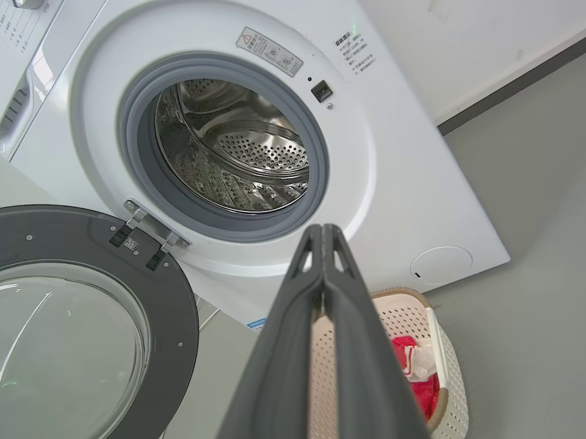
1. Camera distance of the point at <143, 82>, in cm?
~43.1 cm
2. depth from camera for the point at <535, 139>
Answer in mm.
~705 mm
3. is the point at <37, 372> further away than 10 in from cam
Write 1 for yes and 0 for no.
1
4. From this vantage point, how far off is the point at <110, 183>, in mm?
~569 mm
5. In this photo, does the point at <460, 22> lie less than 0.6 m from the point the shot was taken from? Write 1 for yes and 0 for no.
0
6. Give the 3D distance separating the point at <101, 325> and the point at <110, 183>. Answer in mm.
~245 mm
